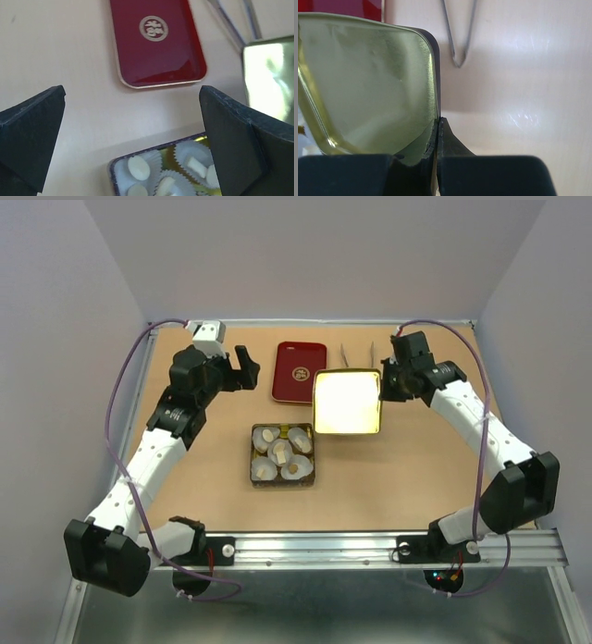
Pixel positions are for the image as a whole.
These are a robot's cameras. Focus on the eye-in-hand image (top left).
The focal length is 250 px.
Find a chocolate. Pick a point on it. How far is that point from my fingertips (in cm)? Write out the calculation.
Where the fingertips would meet: at (131, 90), depth: about 14.9 cm
Chocolate: at (138, 167), depth: about 35.5 cm
Ahead = object depth - fingertip depth = 35.5 - 14.9 = 20.6 cm
Right of the fingertips: about 0.2 cm
Down from the fingertips: about 13.2 cm
Straight-line distance = sqrt(ahead^2 + right^2 + down^2) = sqrt(20.6^2 + 0.2^2 + 13.2^2) = 24.5 cm
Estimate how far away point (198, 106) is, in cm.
44.5
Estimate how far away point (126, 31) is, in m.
0.463
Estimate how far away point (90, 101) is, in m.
0.402
